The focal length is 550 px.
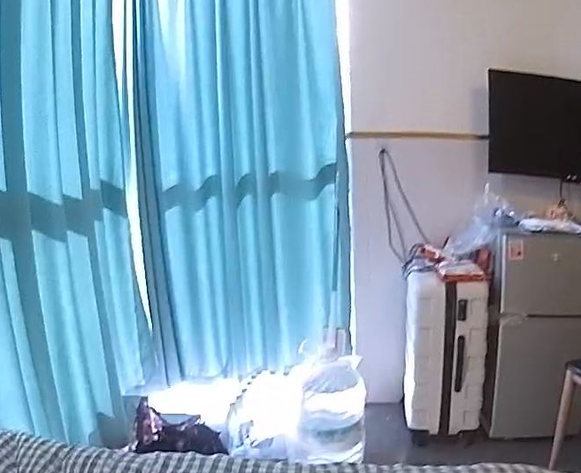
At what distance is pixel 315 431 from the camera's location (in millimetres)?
1736

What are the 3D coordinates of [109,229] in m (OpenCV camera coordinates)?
(-0.725, -0.049, 2.127)

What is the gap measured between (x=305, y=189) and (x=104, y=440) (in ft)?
4.356

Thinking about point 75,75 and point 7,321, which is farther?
point 75,75

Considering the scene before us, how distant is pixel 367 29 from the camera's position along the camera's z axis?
2.189m

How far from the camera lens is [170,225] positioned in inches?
95.84

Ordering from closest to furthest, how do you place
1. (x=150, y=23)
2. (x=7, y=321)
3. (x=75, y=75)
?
1. (x=7, y=321)
2. (x=75, y=75)
3. (x=150, y=23)

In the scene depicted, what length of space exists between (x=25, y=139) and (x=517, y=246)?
1664mm

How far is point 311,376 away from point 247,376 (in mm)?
787

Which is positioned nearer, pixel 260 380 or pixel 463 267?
pixel 463 267

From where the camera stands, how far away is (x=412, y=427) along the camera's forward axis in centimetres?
193.5

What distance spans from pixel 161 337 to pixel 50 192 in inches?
39.69

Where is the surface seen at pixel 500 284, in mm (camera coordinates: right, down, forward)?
(753, 150, 1868)

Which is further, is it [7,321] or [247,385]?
[247,385]

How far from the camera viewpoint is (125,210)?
2286 mm

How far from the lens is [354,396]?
1.747 m

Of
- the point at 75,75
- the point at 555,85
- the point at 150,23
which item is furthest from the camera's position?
the point at 150,23

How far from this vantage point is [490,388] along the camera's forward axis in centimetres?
190.5

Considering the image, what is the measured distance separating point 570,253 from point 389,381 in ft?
3.255

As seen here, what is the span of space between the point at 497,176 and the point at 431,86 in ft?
1.504

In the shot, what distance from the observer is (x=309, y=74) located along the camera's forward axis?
2.322 m

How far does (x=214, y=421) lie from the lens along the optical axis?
2061 millimetres

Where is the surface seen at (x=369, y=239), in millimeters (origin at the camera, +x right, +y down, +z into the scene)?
(329, 9, 2293)
